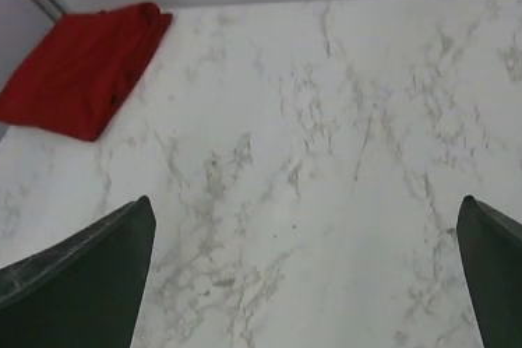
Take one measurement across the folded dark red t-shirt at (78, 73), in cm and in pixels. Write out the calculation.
Real size ≈ 21.7 cm
Edges: (41, 127), (125, 5)
Apparent size = √((125 − 41)² + (127 − 5)²) = 148 px
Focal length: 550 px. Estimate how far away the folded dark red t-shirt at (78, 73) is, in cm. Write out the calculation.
Depth = focal length × real size / apparent size = 550 × 21.7 / 148 = 80.6 cm
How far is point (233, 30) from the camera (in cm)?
78.3
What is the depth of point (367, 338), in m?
0.49
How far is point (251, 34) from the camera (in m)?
0.77
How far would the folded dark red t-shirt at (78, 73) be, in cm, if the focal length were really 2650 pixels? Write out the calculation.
Depth = focal length × real size / apparent size = 2650 × 21.7 / 148 = 388.5 cm
